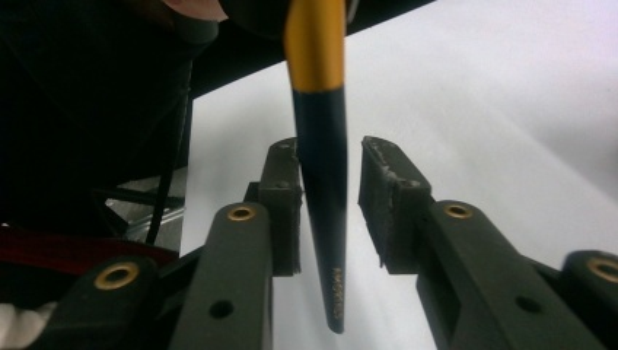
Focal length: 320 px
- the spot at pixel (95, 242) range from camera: 31 centimeters
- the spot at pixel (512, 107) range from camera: 24 centimeters
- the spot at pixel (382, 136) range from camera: 26 centimeters
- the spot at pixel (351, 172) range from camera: 24 centimeters
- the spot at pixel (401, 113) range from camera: 27 centimeters
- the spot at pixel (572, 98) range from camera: 22 centimeters
